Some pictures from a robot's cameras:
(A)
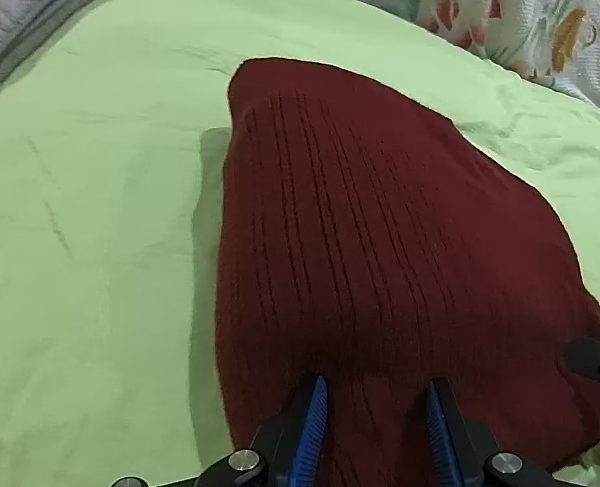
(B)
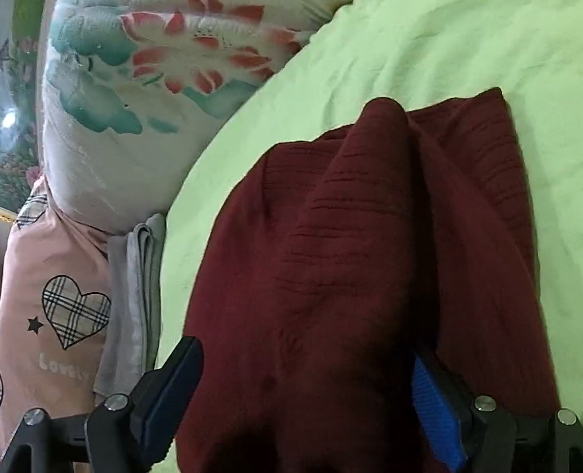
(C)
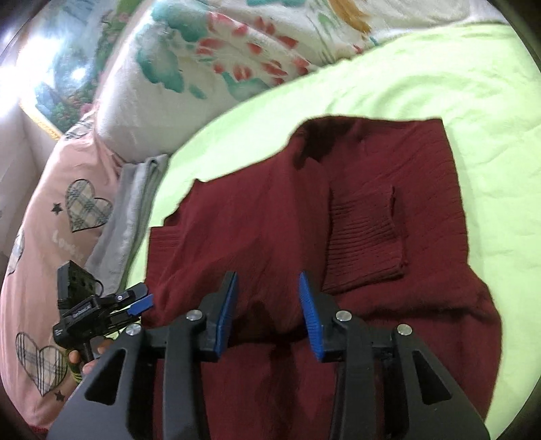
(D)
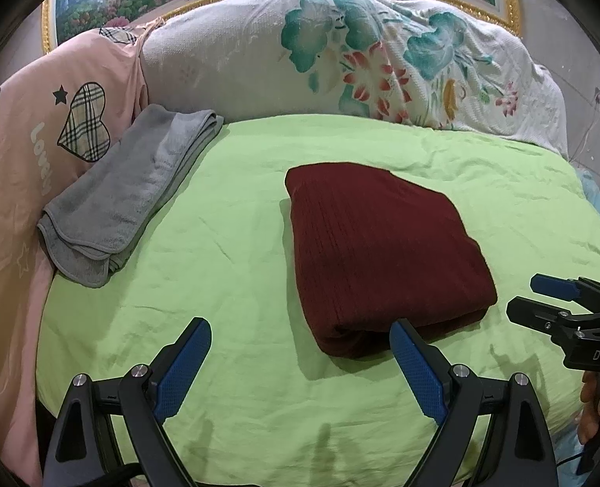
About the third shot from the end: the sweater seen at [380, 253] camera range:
11.1 centimeters
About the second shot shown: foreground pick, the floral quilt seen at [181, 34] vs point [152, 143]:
The floral quilt seen at [181, 34]
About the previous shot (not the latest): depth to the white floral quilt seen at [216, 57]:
31.6 centimeters
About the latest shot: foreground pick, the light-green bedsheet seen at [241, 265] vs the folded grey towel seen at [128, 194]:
The light-green bedsheet
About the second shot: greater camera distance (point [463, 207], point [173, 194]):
Point [173, 194]
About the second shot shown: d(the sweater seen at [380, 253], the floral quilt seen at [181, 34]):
37.7 centimeters
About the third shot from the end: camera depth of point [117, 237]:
73.2 centimeters
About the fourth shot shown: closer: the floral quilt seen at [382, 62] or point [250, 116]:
The floral quilt seen at [382, 62]
